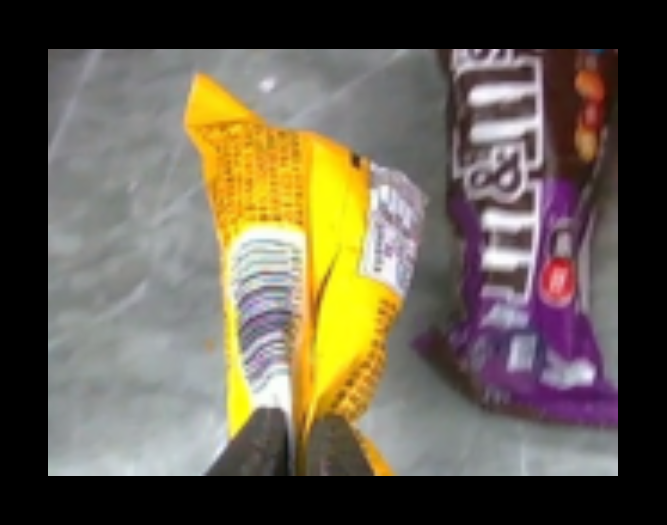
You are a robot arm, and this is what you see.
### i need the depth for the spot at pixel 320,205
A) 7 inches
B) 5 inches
A)

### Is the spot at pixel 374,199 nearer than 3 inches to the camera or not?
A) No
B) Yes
A)

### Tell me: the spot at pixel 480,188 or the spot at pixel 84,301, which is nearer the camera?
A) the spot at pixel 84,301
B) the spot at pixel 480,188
B)

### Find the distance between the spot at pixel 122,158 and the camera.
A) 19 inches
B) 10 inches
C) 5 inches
B)

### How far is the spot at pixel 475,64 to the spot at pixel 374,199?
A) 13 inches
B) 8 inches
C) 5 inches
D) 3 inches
D)

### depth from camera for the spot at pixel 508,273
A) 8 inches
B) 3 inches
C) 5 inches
A)

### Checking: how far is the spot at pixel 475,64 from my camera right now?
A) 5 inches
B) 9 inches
B)

